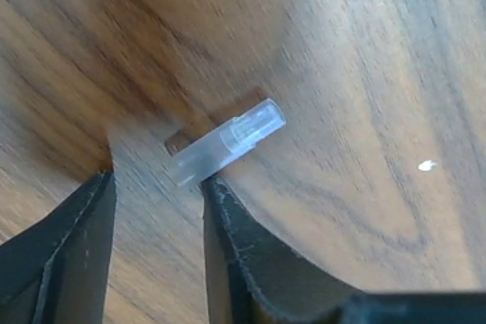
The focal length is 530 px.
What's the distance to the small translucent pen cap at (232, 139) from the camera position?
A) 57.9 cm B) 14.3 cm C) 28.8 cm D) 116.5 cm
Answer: B)
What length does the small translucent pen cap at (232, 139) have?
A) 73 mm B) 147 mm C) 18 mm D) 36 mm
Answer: D)
